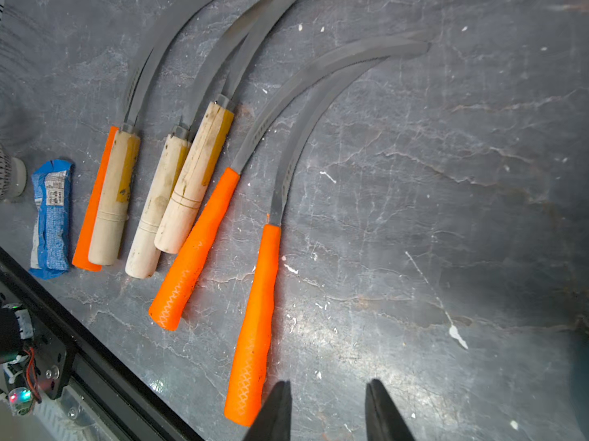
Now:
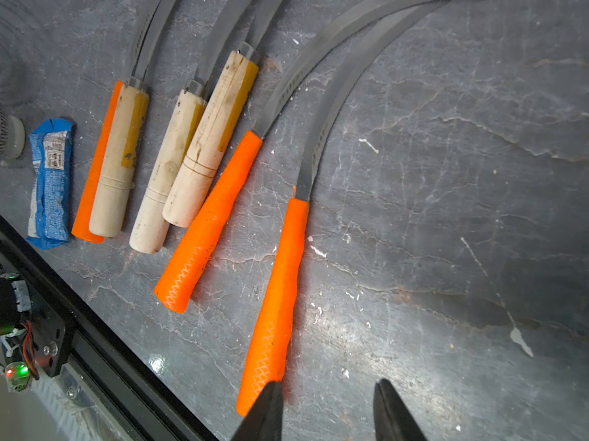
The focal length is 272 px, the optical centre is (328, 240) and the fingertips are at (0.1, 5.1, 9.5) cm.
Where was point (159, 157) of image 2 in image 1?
[150, 193]
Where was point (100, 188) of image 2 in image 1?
[98, 222]
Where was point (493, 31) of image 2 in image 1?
[420, 83]
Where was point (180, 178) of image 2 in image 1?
[169, 211]
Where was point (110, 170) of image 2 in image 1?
[106, 205]
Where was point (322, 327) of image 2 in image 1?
[297, 335]
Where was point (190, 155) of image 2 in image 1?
[177, 190]
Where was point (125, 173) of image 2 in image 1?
[120, 207]
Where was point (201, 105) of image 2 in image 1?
[185, 146]
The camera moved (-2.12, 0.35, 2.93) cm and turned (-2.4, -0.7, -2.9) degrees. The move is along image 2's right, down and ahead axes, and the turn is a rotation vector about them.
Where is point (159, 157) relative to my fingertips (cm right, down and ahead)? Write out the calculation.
Match in image 1: (150, 193)
Lens distortion: small, but non-square pixels can throw off triangulation
Depth ≈ 21.3 cm
Right of the camera ≈ -13.3 cm
Down from the camera ≈ -6.1 cm
From the fingertips = (right, down, depth) - fingertips = (-13.3, -6.1, 21.3) - (0.1, 5.1, 9.5) = (-13.4, -11.2, 11.8) cm
Between the fingers? no
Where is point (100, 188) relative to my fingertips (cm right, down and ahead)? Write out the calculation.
Match in image 1: (98, 222)
Lens distortion: small, but non-square pixels can throw off triangulation
Depth ≈ 24.0 cm
Right of the camera ≈ -20.2 cm
Down from the camera ≈ -4.3 cm
From the fingertips = (right, down, depth) - fingertips = (-20.2, -4.3, 24.0) - (0.1, 5.1, 9.5) = (-20.3, -9.4, 14.5) cm
Between the fingers? no
